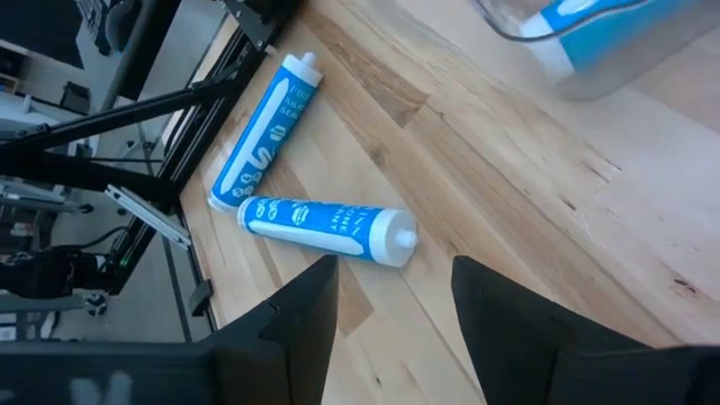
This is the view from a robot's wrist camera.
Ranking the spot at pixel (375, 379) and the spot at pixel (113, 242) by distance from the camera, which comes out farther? The spot at pixel (113, 242) is deeper.
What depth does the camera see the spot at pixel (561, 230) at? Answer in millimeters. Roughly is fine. The depth is 257 millimeters.
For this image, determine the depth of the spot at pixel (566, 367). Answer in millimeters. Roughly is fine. That's 55 millimeters.
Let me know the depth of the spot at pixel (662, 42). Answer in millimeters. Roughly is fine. It's about 239 millimeters away.
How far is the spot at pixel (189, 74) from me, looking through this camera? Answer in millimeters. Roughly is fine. Estimated at 703 millimeters.
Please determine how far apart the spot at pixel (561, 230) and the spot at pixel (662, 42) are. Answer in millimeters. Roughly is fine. 139 millimeters
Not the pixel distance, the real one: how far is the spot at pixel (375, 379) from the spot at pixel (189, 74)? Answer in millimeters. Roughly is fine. It comes to 654 millimeters.
